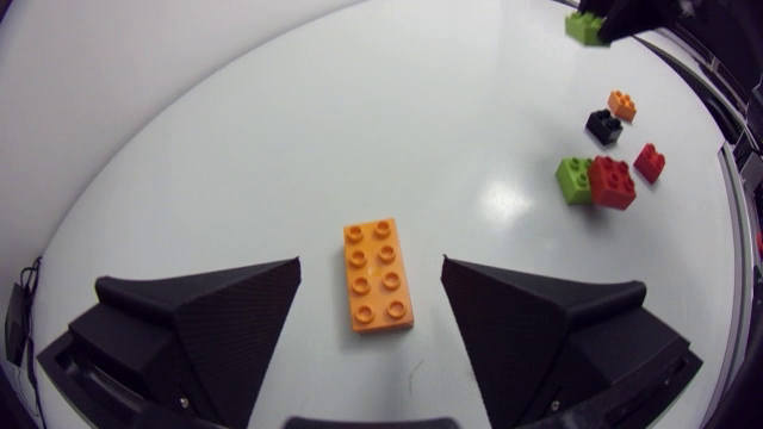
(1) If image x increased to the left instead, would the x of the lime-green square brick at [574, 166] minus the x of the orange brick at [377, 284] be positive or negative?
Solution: negative
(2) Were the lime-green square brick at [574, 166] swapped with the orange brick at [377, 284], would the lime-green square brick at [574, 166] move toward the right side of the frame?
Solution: no
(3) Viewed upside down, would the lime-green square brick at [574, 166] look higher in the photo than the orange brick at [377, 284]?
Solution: no
